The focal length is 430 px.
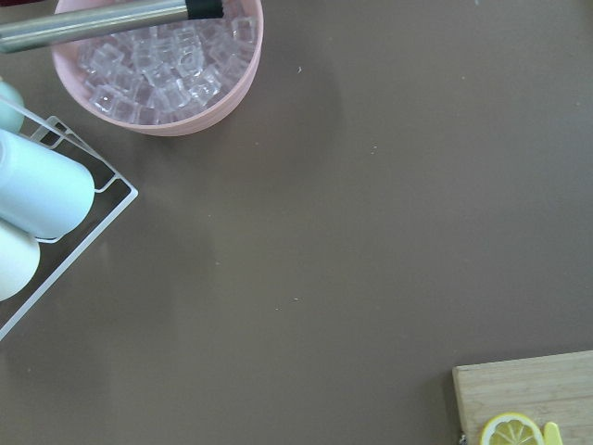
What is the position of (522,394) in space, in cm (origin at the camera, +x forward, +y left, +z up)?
(40.9, -21.4, -16.1)

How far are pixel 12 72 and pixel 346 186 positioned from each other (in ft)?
1.355

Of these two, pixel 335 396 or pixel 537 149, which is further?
pixel 537 149

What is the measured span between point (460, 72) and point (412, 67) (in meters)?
0.052

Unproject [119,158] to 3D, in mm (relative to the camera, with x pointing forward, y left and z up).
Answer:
(479, 198, 73)

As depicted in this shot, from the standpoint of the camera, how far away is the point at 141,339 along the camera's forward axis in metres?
0.447

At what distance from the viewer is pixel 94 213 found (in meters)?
0.467

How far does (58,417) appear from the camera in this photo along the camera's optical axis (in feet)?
1.437

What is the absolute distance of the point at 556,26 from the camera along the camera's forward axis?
0.483m

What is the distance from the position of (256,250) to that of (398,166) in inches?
7.00

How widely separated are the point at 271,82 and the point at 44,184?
25.8 centimetres

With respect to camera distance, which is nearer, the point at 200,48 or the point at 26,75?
the point at 200,48

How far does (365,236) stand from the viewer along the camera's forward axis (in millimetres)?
454

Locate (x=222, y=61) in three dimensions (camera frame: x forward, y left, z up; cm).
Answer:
(42.3, 7.3, 16.0)

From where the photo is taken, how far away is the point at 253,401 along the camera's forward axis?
43.2cm

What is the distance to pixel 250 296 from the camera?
449 millimetres

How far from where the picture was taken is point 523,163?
0.459 m

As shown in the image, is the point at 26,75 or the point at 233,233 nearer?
the point at 233,233

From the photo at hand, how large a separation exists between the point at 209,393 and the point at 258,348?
0.216ft

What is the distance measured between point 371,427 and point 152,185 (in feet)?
1.111

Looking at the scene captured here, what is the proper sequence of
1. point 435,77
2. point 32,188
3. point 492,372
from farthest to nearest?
point 435,77 → point 492,372 → point 32,188

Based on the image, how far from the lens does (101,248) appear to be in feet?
1.523

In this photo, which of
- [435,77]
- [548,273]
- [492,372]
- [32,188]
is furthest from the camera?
[435,77]
